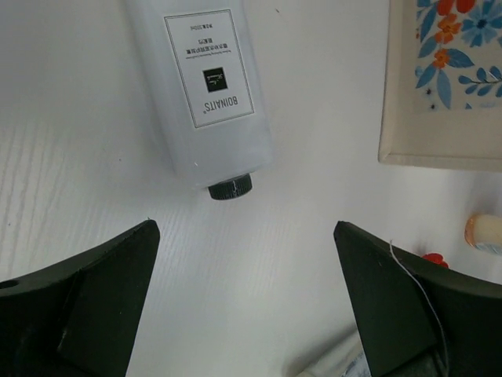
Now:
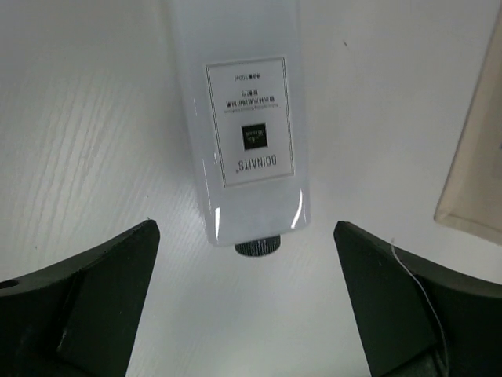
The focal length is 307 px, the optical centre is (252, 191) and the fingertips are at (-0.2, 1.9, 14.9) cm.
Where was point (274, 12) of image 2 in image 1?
out of view
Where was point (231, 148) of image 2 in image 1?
[196, 91]
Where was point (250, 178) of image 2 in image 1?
[217, 118]
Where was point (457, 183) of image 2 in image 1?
[390, 125]
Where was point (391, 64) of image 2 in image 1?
[317, 27]
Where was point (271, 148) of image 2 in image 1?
[231, 90]
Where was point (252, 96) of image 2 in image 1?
[208, 43]
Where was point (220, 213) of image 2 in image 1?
[195, 154]
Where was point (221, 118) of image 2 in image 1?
[184, 63]
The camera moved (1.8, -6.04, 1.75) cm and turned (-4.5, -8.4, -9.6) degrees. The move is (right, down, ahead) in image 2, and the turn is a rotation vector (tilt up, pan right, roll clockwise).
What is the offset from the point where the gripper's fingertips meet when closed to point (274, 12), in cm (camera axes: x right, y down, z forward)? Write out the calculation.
In image 1: out of view, so can't triangulate
Estimated depth ≈ 17.5 cm
Right of the camera = (x − centre x) × depth ÷ focal length = (274 − 252) × 17.5 ÷ 307 = 1.3 cm
Down from the camera = (y − centre y) × depth ÷ focal length = (12 − 191) × 17.5 ÷ 307 = -10.2 cm
From the fingertips = (right, down, depth) − fingertips = (1.3, -10.2, 17.5) − (-0.2, 1.9, 14.9) = (1.5, -12.1, 2.6) cm
Between the fingers? no
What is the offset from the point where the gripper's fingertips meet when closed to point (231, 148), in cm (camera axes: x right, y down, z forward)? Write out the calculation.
In image 1: (196, 91)
Lens distortion: small
Without the rotation = (196, 91) rotated by (4.5, 8.4, 9.6) degrees = (260, 61)
Parallax in y = 61 − 148 = -87 px
Pixels from centre = 61 − 191 = -130 px
Depth = (focal length × move down − pixels from centre × move ahead) ÷ parallax = (307 × (-6.04) − (-130) × 1.75) ÷ (-87) = (-1854.28 − (-227.5)) ÷ (-87) = -1626.78 ÷ (-87) = 18.7 cm
Right of the camera = (x − centre x) × depth ÷ focal length = (231 − 252) × 18.7 ÷ 307 = -1.3 cm
Down from the camera = (y − centre y) × depth ÷ focal length = (148 − 191) × 18.7 ÷ 307 = -2.6 cm
From the fingertips = (right, down, depth) − fingertips = (-1.3, -2.6, 18.7) − (-0.2, 1.9, 14.9) = (-1.1, -4.5, 3.8) cm
Between the fingers? no
